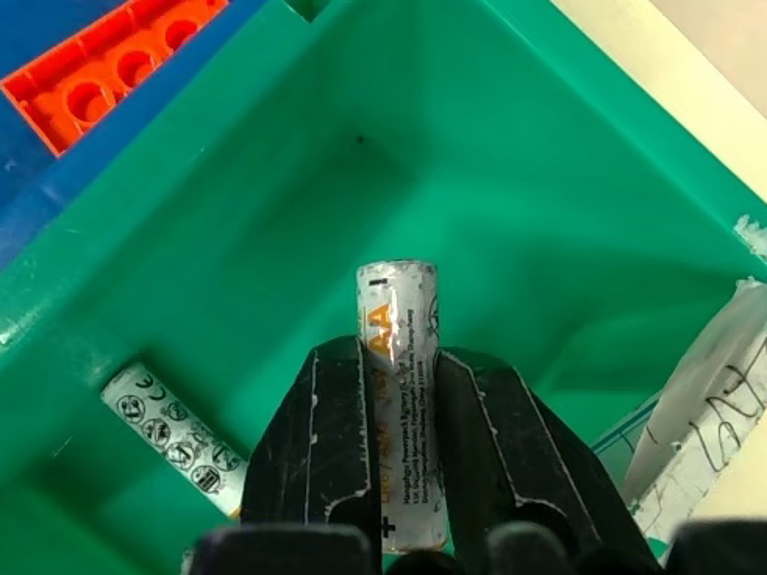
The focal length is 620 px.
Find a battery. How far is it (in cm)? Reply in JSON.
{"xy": [141, 400], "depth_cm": 15.9}
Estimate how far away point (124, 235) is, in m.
0.101
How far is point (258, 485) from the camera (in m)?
0.067
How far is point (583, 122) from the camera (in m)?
0.119
